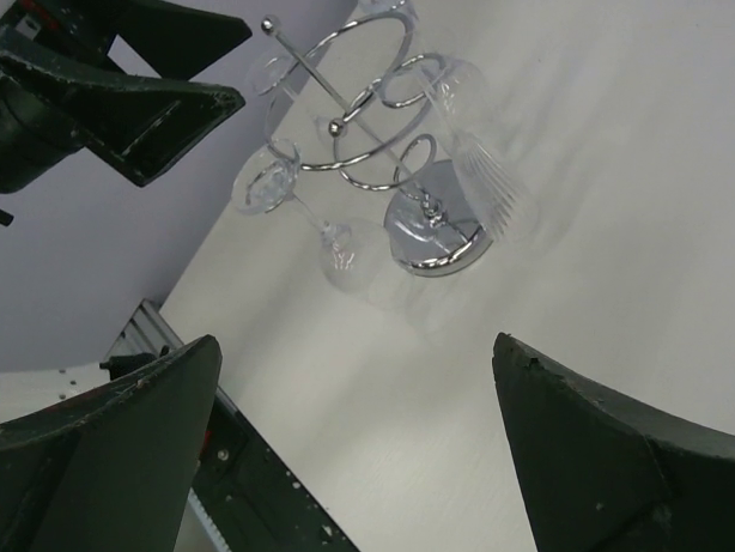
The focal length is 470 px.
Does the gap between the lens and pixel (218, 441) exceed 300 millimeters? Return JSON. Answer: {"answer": true}
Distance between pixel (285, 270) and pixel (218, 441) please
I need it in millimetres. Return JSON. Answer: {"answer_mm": 247}
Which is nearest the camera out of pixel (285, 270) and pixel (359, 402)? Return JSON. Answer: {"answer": "pixel (359, 402)"}
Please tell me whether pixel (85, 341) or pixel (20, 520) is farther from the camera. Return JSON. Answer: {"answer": "pixel (85, 341)"}
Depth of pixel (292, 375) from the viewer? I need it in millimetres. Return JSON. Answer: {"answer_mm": 592}
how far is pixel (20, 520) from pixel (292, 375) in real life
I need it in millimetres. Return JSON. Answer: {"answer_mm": 541}
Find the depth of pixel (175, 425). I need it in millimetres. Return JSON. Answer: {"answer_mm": 112}
